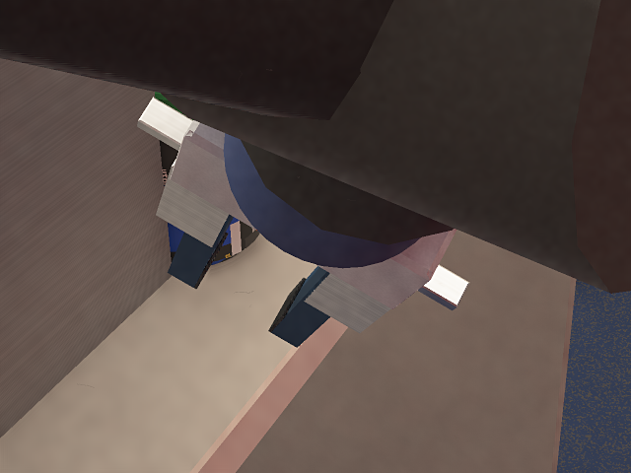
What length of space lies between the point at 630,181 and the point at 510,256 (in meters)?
0.937

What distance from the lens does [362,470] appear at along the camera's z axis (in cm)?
135.3

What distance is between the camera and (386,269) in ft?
1.182

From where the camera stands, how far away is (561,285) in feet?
3.700

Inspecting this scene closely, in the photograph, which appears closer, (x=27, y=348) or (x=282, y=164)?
(x=282, y=164)

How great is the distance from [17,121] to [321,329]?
19.4 centimetres

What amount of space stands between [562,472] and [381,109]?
5.389 ft

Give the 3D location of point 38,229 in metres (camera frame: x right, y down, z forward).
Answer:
(-0.118, -0.003, 0.570)

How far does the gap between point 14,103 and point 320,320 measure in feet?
0.540

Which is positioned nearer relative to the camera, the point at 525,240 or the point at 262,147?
the point at 525,240

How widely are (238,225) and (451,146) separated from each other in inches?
18.89

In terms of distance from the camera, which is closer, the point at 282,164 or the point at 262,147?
the point at 262,147

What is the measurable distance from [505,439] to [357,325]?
834 mm

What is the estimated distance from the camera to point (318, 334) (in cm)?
65.4

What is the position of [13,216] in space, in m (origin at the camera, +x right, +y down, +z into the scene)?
(-0.125, -0.008, 0.552)

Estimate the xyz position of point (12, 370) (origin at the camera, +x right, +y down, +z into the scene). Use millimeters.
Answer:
(-131, 58, 577)

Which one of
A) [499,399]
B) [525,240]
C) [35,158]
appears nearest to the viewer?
[525,240]

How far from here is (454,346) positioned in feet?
3.986

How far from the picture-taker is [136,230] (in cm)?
64.1

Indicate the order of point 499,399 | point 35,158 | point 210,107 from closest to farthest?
point 210,107 < point 35,158 < point 499,399

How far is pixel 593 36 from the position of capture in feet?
0.594

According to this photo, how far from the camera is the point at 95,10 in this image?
18.9 cm

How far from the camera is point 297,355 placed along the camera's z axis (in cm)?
63.5
